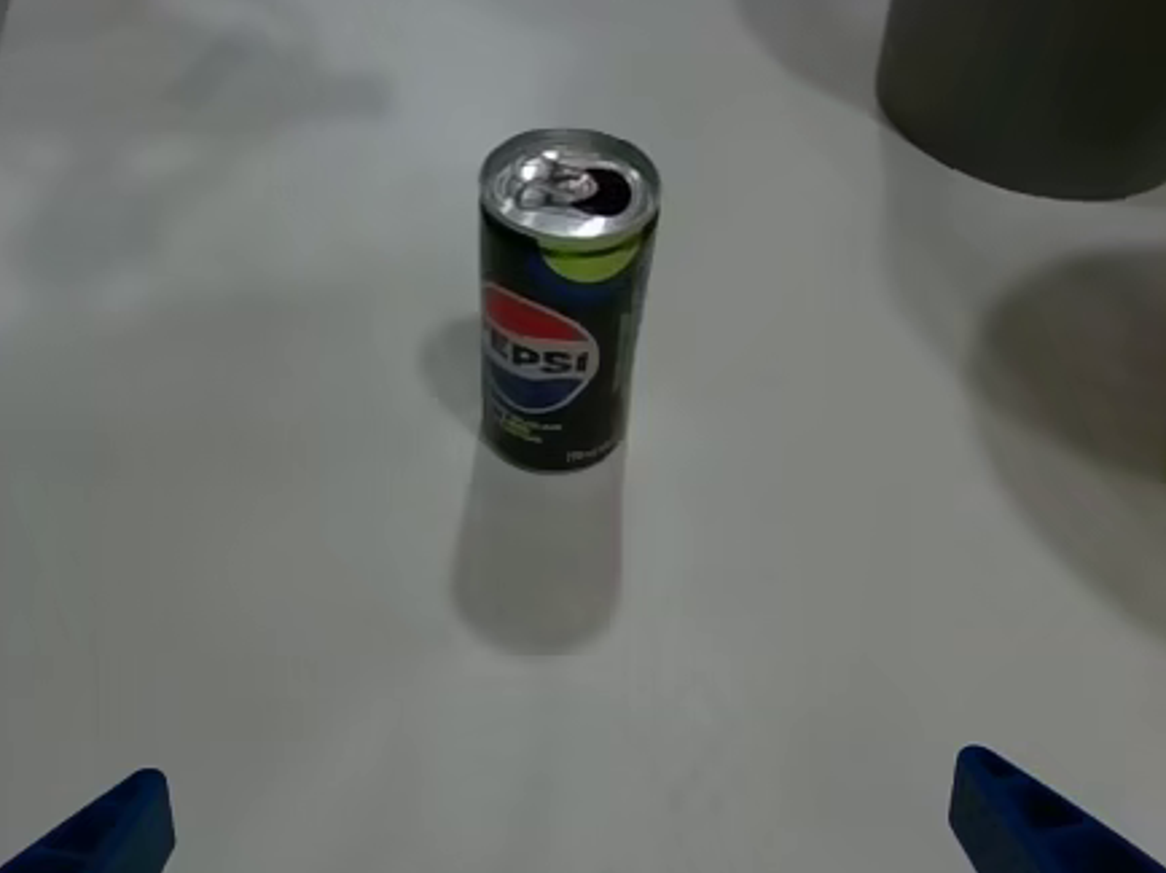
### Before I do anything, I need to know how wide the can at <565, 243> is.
47 millimetres

